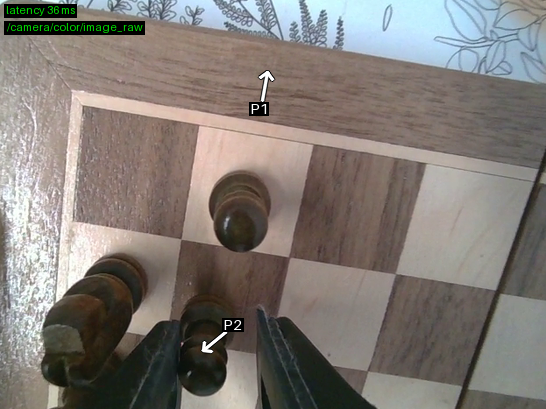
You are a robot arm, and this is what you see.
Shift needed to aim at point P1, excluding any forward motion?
right 0.009 m, up 0.062 m
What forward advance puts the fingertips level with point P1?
0.026 m
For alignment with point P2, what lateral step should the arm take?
left 0.005 m
